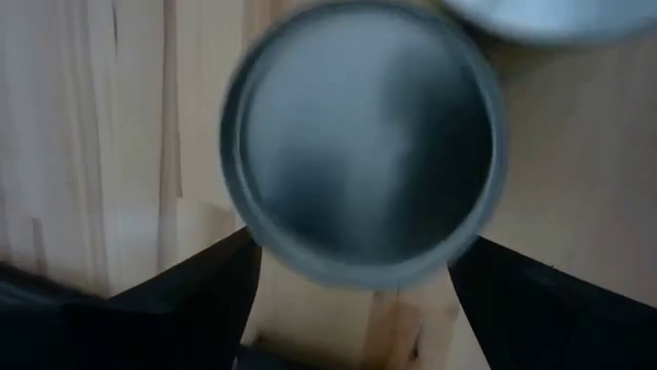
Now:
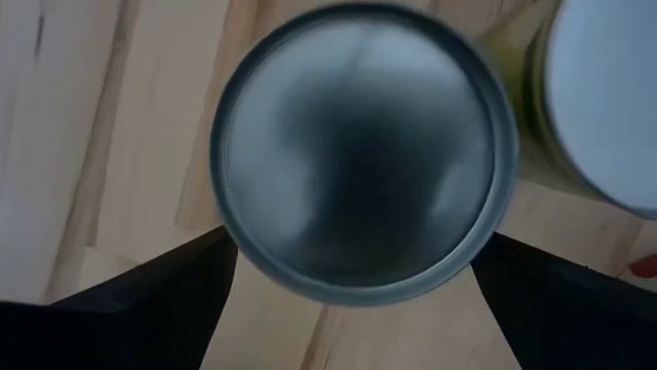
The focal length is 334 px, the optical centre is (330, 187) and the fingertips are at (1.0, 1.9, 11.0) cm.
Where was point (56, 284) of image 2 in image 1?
[163, 234]
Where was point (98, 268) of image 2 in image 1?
[188, 216]
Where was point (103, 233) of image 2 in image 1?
[186, 184]
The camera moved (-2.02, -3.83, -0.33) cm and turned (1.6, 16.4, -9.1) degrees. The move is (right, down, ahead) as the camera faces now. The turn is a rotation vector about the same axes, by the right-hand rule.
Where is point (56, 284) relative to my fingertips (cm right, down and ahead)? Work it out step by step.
Same point in image 1: (163, 234)
Lens distortion: small
Corrected for the turn = (163, 234) rotated by (-1.6, -16.4, 9.1) degrees = (10, 213)
Disparity in y = 213 − 284 = -71 px
Pixels from centre = 213 − 187 = 26 px
Depth = (focal length × move down − pixels from centre × move ahead) ÷ disparity = (334 × (-3.83) − 26 × (-0.33)) ÷ (-71) = (-1279.22 − (-8.58)) ÷ (-71) = -1270.64 ÷ (-71) = 17.9 cm
Right of the camera ≈ -14.9 cm
Down from the camera ≈ 5.2 cm
Offset = (right, down, depth) − fingertips = (-14.9, 5.2, 17.9) − (1.0, 1.9, 11.0) = (-15.9, 3.3, 6.9) cm
Would the fingertips close on that exact spot? no
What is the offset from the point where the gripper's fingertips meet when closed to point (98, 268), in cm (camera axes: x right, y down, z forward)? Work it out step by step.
Same point in image 1: (188, 216)
Lens distortion: small
Corrected for the turn = (188, 216) rotated by (-1.6, -16.4, 9.1) degrees = (51, 196)
Disparity in y = 196 − 268 = -72 px
Pixels from centre = 196 − 187 = 9 px
Depth = (focal length × move down − pixels from centre × move ahead) ÷ disparity = (334 × (-3.83) − 9 × (-0.33)) ÷ (-72) = (-1279.22 − (-2.97)) ÷ (-72) = -1276.25 ÷ (-72) = 17.7 cm
Right of the camera ≈ -12.5 cm
Down from the camera ≈ 4.4 cm
Offset = (right, down, depth) − fingertips = (-12.5, 4.4, 17.7) − (1.0, 1.9, 11.0) = (-13.5, 2.5, 6.7) cm
Would the fingertips close on that exact spot? no
